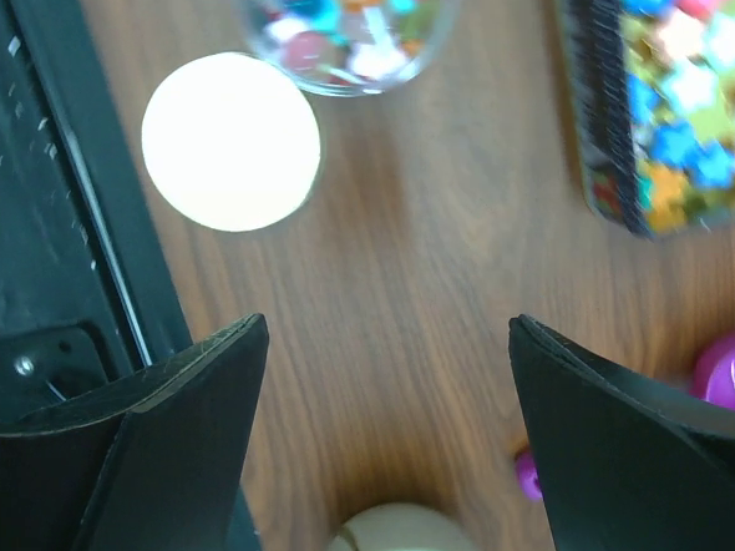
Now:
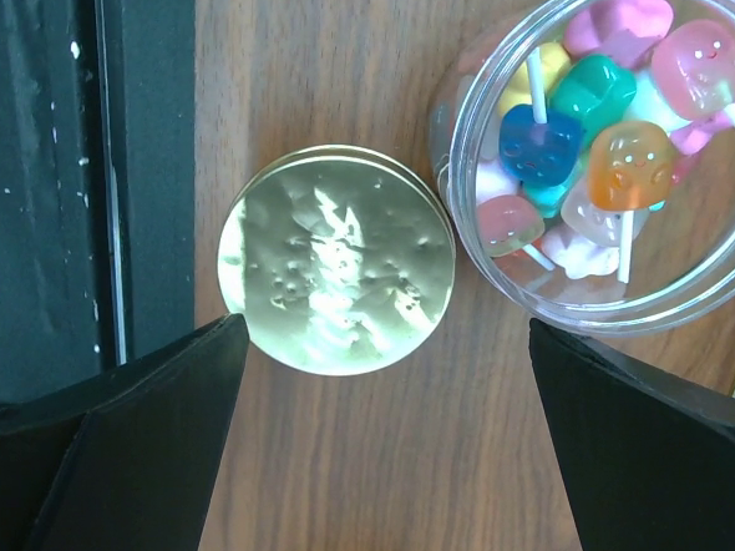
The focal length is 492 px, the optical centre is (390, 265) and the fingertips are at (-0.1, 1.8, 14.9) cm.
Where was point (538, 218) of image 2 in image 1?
[330, 44]
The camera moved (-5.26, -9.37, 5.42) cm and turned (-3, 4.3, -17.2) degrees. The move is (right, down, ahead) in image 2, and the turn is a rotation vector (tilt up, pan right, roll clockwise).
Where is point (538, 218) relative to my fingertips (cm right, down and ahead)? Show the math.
Match in image 1: (330, 44)
Lens distortion: small
Corrected for the turn = (330, 44) rotated by (3, -4.3, 17.2) degrees = (365, -3)
Shift in y = -3 − 218 = -221 px
Pixels from centre = -3 − 265 = -268 px
Depth = (focal length × move down − pixels from centre × move ahead) / shift = (492 × (-9.37) − (-268) × 5.42) / (-221) = (-4610.04 − (-1452.56)) / (-221) = -3157.48 / (-221) = 14.3 cm
Right of the camera = (x − centre x) × depth / focal length = (538 − 390) × 14.3 / 492 = 4.3 cm
Down from the camera = (y − centre y) × depth / focal length = (218 − 265) × 14.3 / 492 = -1.4 cm
From the fingertips = (right, down, depth) − fingertips = (4.3, -1.4, 14.3) − (-0.1, 1.8, 14.9) = (4.4, -3.2, -0.6) cm
Between the fingers? no
